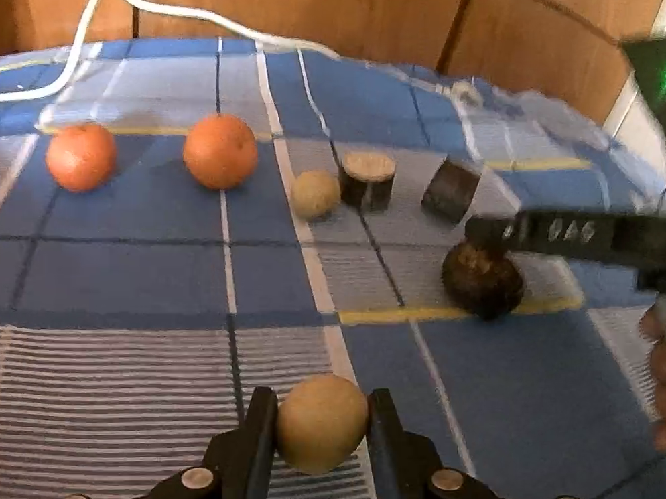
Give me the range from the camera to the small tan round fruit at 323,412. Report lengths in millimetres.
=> 102 millimeters
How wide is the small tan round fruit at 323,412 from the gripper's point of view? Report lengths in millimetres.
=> 27 millimeters
